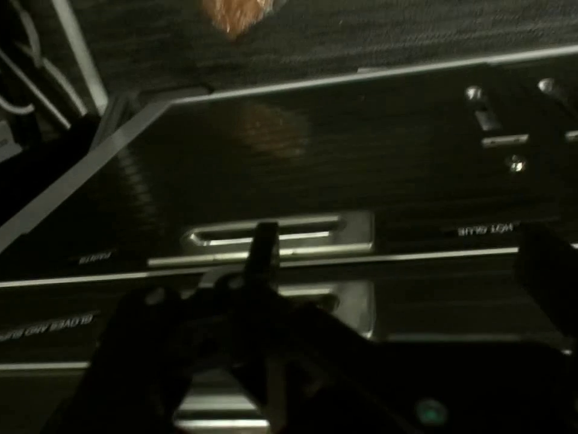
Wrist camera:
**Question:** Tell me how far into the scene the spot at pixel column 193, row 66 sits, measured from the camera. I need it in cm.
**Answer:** Approximately 106.3 cm.

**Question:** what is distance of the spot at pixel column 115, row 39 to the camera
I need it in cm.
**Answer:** Approximately 106.9 cm.

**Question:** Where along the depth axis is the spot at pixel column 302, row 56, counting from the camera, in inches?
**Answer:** Approximately 39.6 in.

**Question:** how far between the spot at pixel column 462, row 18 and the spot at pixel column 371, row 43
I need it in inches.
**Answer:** Approximately 7.6 in.

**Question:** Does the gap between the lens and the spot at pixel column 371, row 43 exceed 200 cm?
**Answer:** No.

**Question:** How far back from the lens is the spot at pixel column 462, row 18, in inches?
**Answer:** Approximately 35.4 in.

